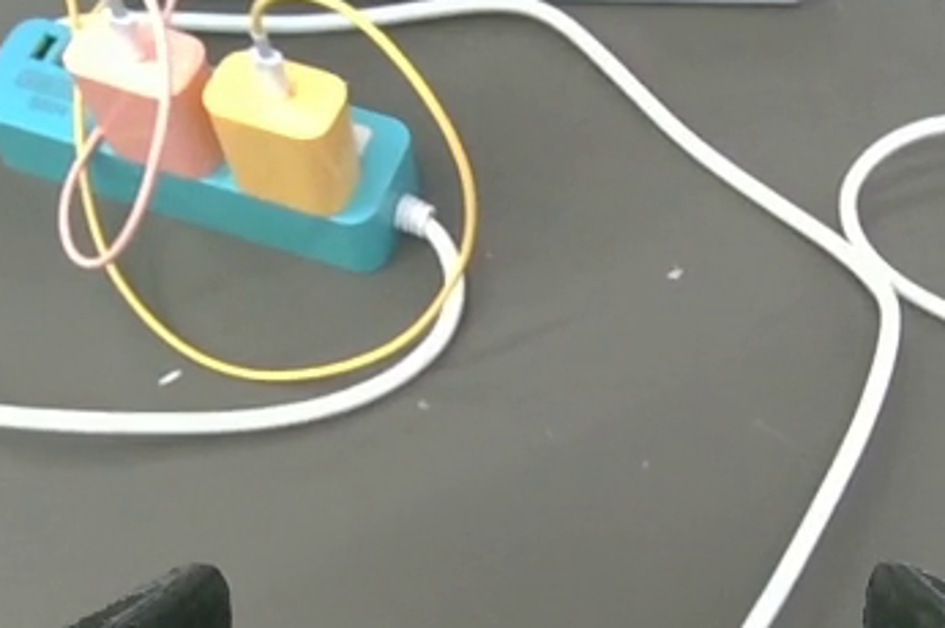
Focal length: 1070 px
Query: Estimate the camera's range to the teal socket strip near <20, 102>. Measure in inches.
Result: 15.0 inches.
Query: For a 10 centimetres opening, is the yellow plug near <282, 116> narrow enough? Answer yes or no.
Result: Yes.
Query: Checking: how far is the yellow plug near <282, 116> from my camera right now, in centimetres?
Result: 33.2 centimetres.
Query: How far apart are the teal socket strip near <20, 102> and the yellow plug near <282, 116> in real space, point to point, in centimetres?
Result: 12.1 centimetres.
